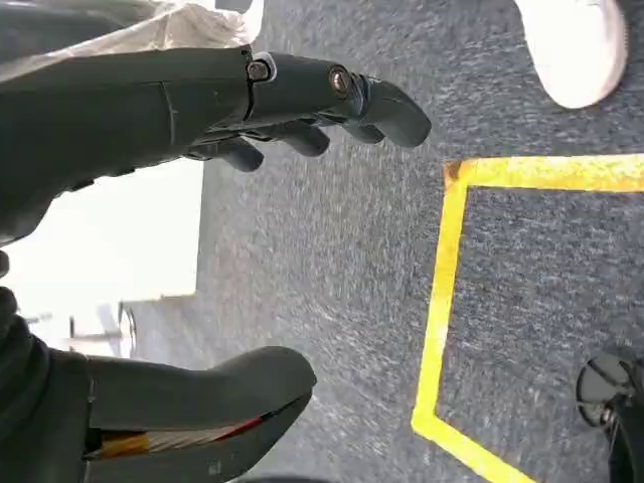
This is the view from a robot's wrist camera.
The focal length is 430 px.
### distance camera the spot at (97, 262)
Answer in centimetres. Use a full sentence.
The range from the camera to the spot at (97, 262) is 175.0 centimetres.

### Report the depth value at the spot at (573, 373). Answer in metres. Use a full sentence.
Relative to the camera, the spot at (573, 373) sits at a depth of 0.629 metres.

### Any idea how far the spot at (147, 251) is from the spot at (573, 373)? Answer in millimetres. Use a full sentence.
The segment joining the spot at (147, 251) and the spot at (573, 373) has a length of 1666 millimetres.

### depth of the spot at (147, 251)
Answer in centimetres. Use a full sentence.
Looking through the camera, the spot at (147, 251) is about 184.9 centimetres away.

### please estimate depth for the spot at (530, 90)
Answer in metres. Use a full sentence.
The camera sees the spot at (530, 90) at a depth of 0.708 metres.

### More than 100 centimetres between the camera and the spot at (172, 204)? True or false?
true

